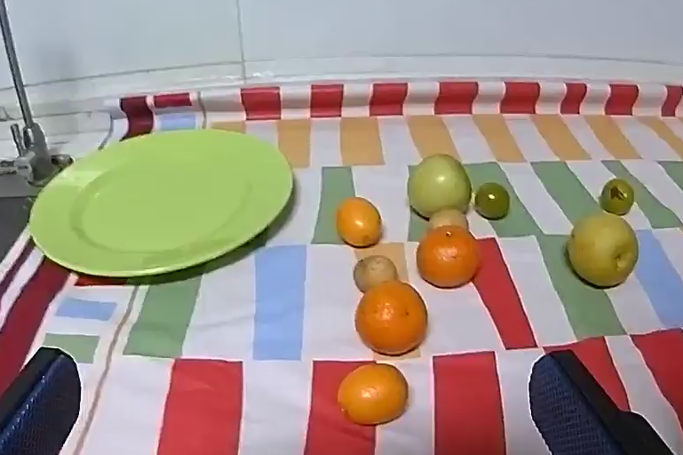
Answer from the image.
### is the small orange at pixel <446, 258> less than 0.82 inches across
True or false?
false

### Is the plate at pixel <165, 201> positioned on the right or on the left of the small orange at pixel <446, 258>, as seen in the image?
left

